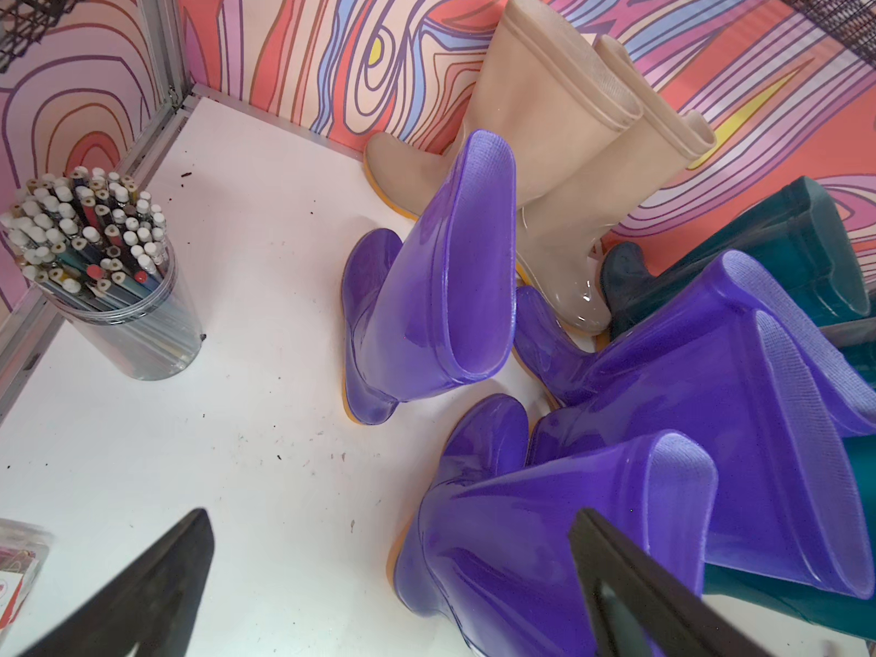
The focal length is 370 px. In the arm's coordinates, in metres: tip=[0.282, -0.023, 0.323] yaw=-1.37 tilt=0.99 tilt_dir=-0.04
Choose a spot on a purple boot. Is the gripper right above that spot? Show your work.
Purple boot: at (733, 286)
Spot straight below the gripper: (280, 528)
Offset right in the picture: about 0.304 m
Offset up in the picture: about 0.158 m
Picture right, in the arm's axes = (cos(yaw), sin(yaw)) = (cos(-1.37), sin(-1.37)) = (0.199, -0.980)
Picture up, in the arm's axes = (-sin(yaw), cos(yaw)) = (0.980, 0.199)
Move = offset right * picture right + offset up * picture up = 0.304 * (0.199, -0.980) + 0.158 * (0.980, 0.199) = (0.215, -0.266) m
Target = tip + move = (0.282, -0.023) + (0.215, -0.266) = (0.497, -0.289) m
Distance to move = sqrt(0.215^2 + (-0.266)^2) = 0.342 m
Lined up (within 0.02 m)? 0.342 >= 0.02, so no
